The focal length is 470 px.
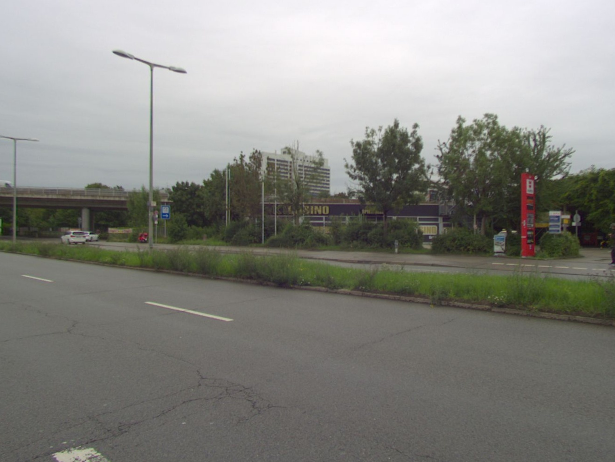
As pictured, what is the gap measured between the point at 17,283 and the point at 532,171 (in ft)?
79.0

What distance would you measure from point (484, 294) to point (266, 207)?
3606 centimetres

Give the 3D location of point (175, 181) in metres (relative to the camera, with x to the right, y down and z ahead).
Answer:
(-17.86, -6.50, 63.10)

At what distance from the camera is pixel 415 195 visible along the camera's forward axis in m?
31.4

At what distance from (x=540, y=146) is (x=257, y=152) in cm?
2452

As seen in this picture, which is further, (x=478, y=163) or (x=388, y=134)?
(x=388, y=134)

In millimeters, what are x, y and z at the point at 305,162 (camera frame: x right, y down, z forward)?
(-187, -5439, 38019)

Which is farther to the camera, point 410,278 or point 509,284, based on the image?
point 410,278

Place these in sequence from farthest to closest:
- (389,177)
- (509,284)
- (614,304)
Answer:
(389,177) > (509,284) > (614,304)

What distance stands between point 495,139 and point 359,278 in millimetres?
20022

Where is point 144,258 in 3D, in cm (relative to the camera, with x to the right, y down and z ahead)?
(-592, 96, 1693)

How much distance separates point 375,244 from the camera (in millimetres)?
31642

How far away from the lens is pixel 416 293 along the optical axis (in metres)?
8.85

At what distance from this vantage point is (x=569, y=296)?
23.3 ft

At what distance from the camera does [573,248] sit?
27.0 meters

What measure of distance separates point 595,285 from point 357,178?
24784 millimetres

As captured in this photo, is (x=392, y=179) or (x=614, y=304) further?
(x=392, y=179)

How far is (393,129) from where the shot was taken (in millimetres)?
30696

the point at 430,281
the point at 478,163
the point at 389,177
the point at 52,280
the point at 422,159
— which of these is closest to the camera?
the point at 430,281

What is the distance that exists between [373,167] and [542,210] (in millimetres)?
10307

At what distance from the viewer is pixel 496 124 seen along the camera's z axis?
1081 inches

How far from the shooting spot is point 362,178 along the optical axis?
104 ft

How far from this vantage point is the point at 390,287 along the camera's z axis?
30.6 feet
